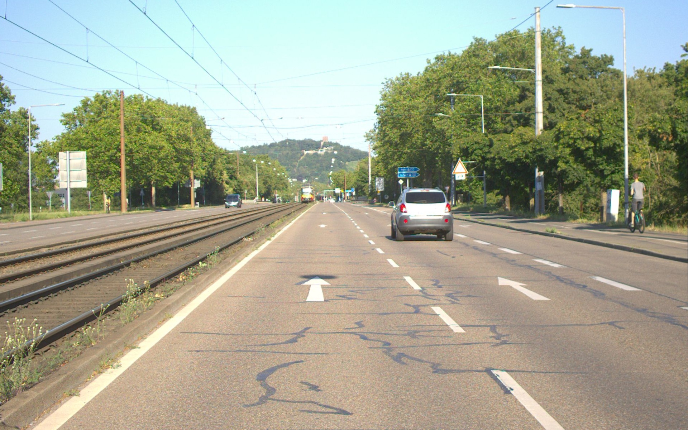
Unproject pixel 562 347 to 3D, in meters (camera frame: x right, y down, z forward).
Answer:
(2.18, 1.34, 12.10)

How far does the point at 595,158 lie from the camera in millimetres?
52337

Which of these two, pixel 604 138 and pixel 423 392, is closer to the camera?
pixel 423 392

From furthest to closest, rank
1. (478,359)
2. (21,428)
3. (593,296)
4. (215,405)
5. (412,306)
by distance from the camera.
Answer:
(593,296)
(412,306)
(478,359)
(215,405)
(21,428)

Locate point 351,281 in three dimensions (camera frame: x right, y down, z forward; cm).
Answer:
(16, 116, 2020)

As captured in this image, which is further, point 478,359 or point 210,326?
point 210,326

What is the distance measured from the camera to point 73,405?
8.61m

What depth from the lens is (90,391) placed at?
30.2 feet

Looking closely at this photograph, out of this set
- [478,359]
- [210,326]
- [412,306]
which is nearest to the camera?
[478,359]

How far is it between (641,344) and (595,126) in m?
38.8

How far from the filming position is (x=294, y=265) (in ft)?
82.0

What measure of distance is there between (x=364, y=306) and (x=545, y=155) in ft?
152

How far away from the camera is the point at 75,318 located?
52.9ft

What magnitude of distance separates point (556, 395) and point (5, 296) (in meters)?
11.5

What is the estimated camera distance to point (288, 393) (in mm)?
9293

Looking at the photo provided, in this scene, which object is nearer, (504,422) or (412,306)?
(504,422)

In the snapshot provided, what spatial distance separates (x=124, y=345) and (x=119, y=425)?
3.47 metres

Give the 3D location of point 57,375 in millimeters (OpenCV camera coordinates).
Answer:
(-2298, 1323, 9913)

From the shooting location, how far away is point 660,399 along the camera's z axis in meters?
9.00

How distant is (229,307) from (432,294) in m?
3.63

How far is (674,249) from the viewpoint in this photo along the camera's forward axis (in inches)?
1176

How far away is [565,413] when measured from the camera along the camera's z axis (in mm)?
8507

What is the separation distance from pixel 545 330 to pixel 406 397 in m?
4.86
